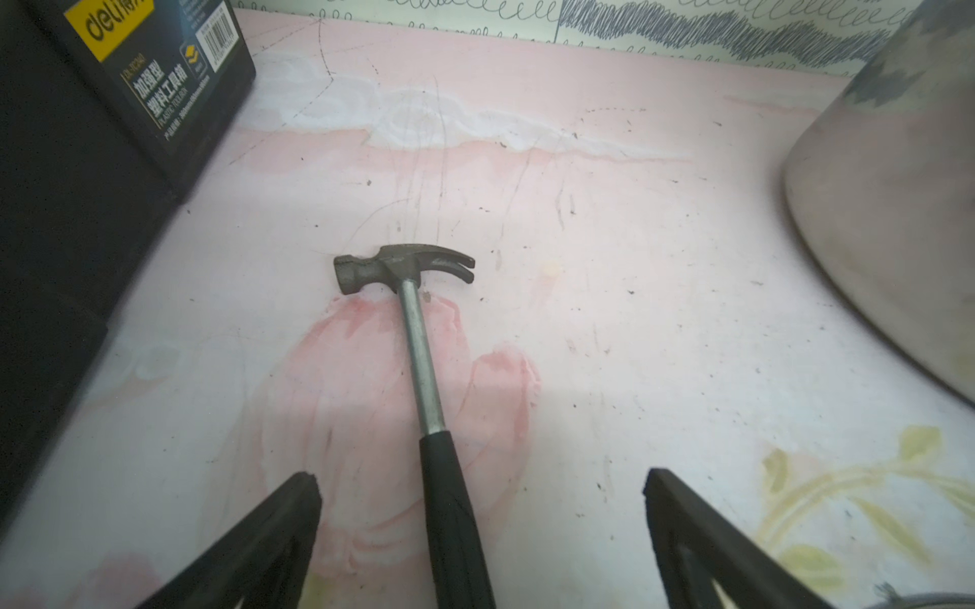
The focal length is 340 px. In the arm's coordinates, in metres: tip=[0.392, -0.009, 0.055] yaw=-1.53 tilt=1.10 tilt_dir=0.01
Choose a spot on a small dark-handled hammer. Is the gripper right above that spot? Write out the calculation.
Small dark-handled hammer: pixel (462, 582)
Spot straight below the gripper: (476, 504)
Offset right in the picture ≈ -0.004 m
Offset up in the picture ≈ -0.020 m
Picture right, in the arm's axes = (cos(yaw), sin(yaw)) = (cos(-1.53), sin(-1.53)) = (0.041, -0.999)
Picture up, in the arm's axes = (-sin(yaw), cos(yaw)) = (0.999, 0.041)
Move = offset right × picture right + offset up × picture up = -0.004 × (0.041, -0.999) + (-0.020) × (0.999, 0.041) = (-0.020, 0.003) m
Target = tip + move = (0.392, -0.009) + (-0.020, 0.003) = (0.372, -0.006) m
Distance to move = √((-0.020)² + 0.003²) = 0.02022 m
Lined up (within 0.02 m)? 0.02022 ≥ 0.02, so no
